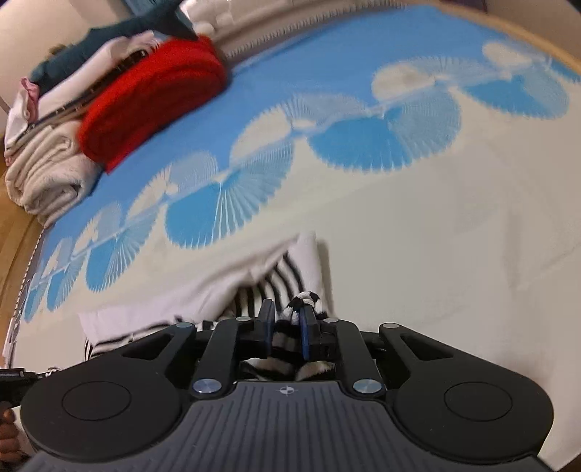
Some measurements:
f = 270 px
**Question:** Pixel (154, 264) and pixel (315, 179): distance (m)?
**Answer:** 0.306

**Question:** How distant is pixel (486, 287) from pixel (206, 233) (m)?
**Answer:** 0.381

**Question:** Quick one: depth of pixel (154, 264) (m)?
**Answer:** 0.431

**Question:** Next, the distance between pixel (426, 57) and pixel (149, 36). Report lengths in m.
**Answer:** 0.954

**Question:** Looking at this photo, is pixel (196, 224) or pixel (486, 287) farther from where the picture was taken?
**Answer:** pixel (196, 224)

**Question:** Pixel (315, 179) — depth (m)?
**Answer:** 0.371

